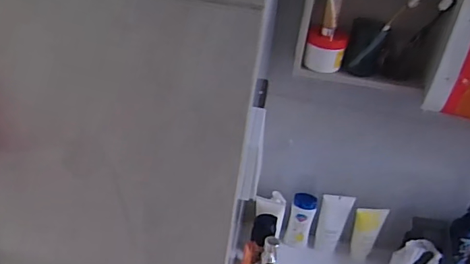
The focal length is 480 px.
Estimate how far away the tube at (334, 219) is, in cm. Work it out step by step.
Edges: (340, 195), (329, 252)
Actual size: about 15.2 cm
Size in pixels = sqrt((340 - 329)^2 + (252 - 195)^2) = 58 px
Distance from the camera = focal length * actual size / size in pixels = 480 * 15.2 / 58 = 125.8 cm
